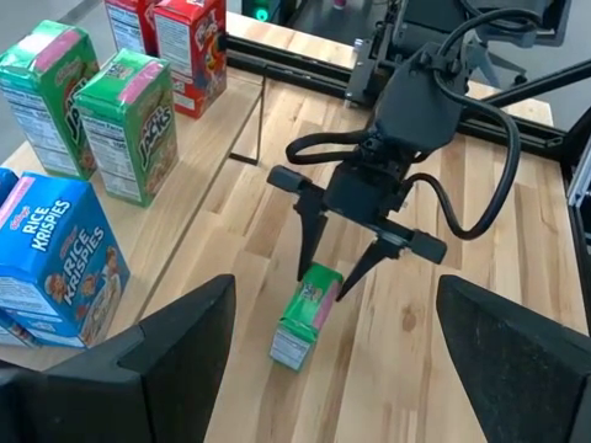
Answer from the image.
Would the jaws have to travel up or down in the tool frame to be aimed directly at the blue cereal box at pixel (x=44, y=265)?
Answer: down
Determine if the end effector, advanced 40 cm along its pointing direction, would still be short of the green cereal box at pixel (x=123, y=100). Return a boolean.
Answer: false
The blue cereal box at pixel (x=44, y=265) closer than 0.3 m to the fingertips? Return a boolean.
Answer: true
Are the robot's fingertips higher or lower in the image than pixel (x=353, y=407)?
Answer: higher
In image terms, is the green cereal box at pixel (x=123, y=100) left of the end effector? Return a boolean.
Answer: true
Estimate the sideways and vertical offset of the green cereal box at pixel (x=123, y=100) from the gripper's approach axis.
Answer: left: 14.6 cm, then up: 4.2 cm
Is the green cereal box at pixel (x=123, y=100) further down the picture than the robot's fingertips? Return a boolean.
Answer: false
